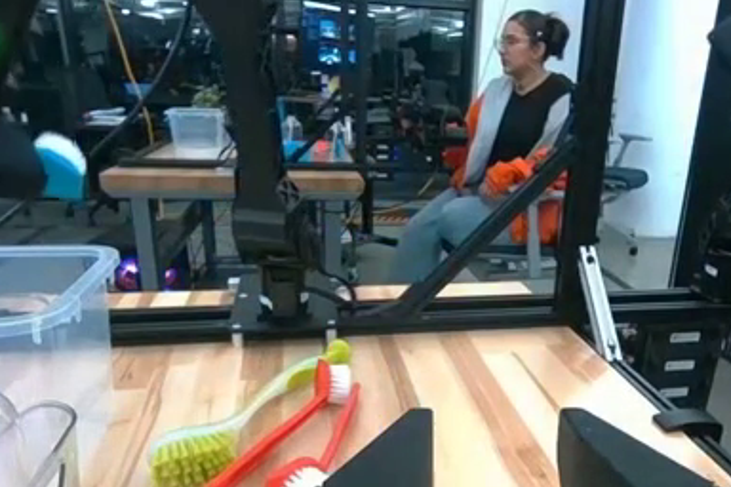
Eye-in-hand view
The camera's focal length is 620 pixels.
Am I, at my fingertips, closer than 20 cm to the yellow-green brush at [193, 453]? No
